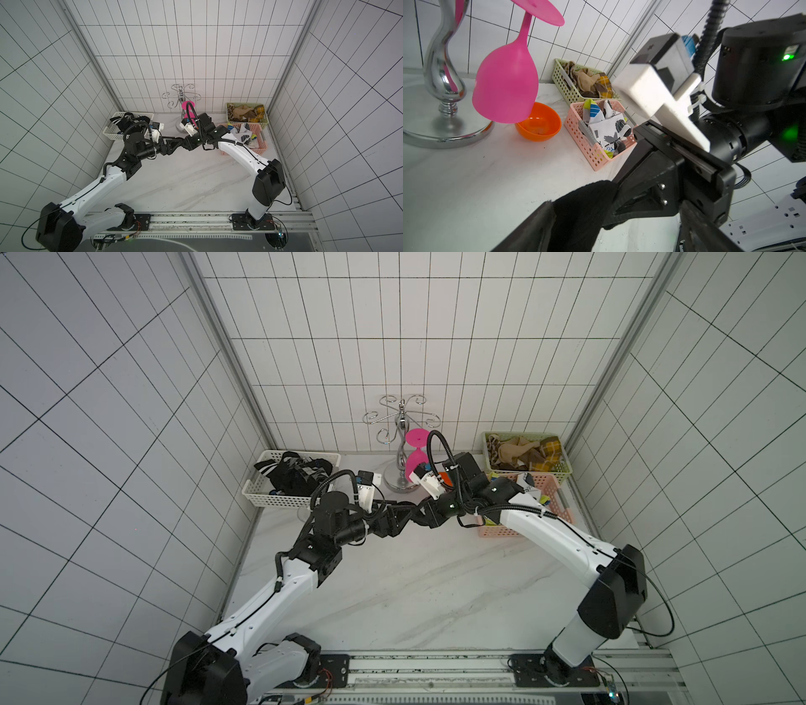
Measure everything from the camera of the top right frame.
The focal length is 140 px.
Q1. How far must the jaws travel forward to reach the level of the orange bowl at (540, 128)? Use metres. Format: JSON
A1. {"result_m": 0.291}

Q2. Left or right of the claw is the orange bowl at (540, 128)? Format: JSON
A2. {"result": "left"}

